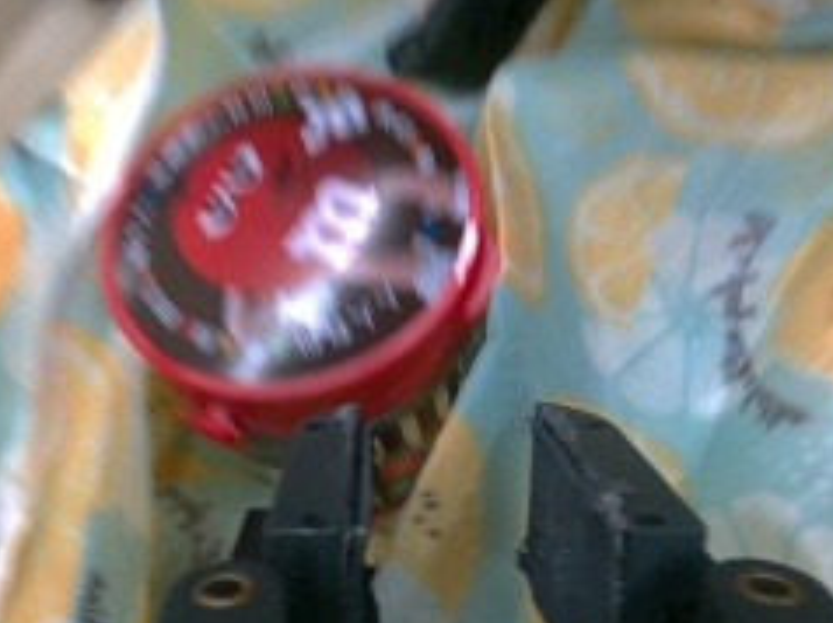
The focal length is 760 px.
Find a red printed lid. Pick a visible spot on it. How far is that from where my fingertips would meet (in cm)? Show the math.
Where the fingertips would meet: pixel (457, 456), depth ≈ 11.2 cm
Red printed lid: pixel (299, 260), depth ≈ 11.9 cm
Forward = object depth − fingertip depth = 11.9 − 11.2 = 0.7 cm
Right of the fingertips ≈ -2.4 cm
Down from the fingertips ≈ -3.0 cm
Straight-line distance = √(forward² + right² + down²) = √(0.7² + (-2.4)² + (-3.0)²) = 3.9 cm
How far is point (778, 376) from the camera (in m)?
0.138
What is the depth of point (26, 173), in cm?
15.5
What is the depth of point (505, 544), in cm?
13.0
